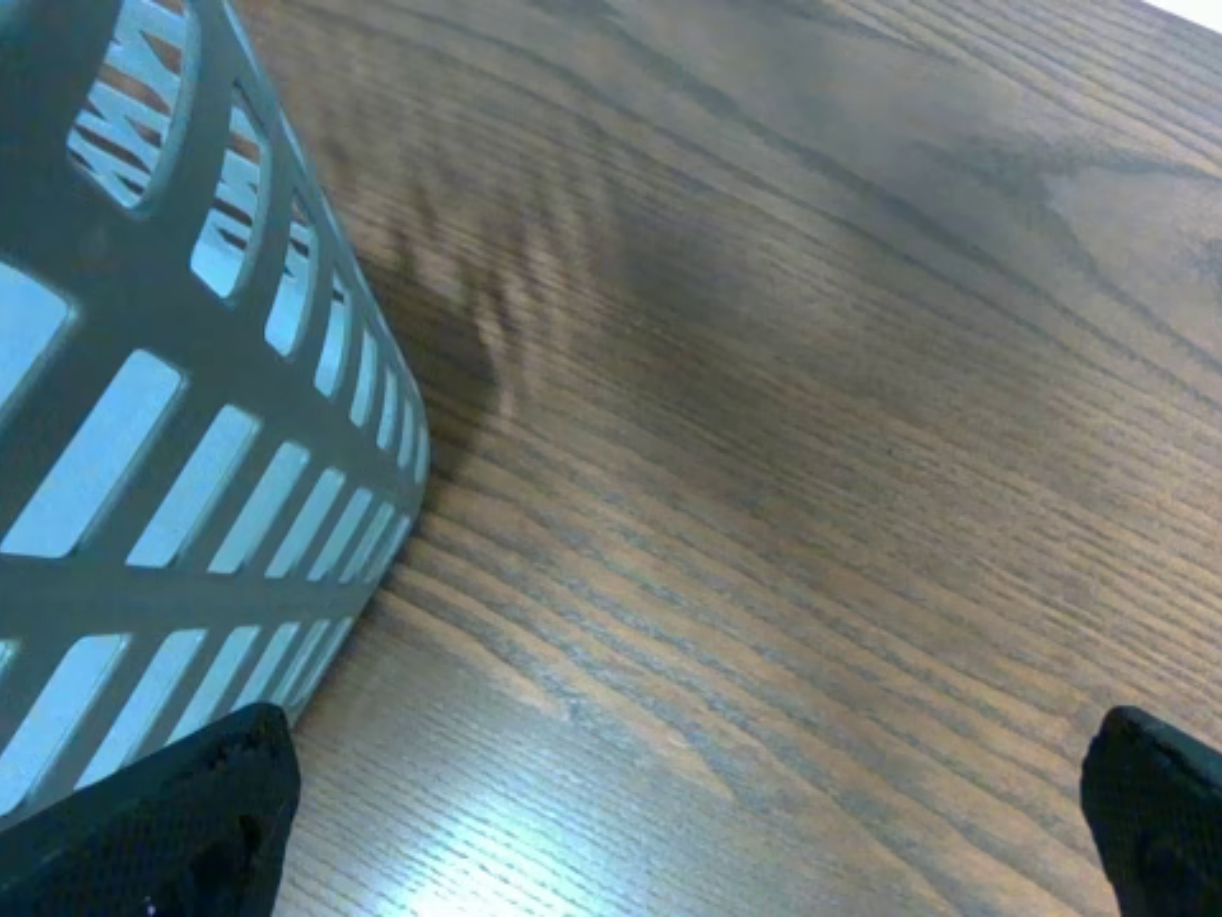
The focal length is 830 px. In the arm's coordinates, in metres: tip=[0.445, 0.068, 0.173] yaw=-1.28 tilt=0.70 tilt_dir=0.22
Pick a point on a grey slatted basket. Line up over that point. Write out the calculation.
Grey slatted basket: pixel (148, 424)
Spot straight below the gripper: (652, 698)
Offset right in the image ~ -0.064 m
Offset up in the image ~ 0.038 m
Image right, in the arm's axes = (cos(yaw), sin(yaw)) = (cos(-1.28), sin(-1.28)) = (0.287, -0.958)
Image up, in the arm's axes = (-sin(yaw), cos(yaw)) = (0.958, 0.287)
Move = offset right * image right + offset up * image up = -0.064 * (0.287, -0.958) + 0.038 * (0.958, 0.287) = (0.018, 0.072) m
New position = tip + move = (0.445, 0.068) + (0.018, 0.072) = (0.463, 0.140) m
Length of the move = sqrt(0.018**2 + 0.072**2) = 0.074 m
Already lined up (within 0.02 m)? 0.074 >= 0.02, so no
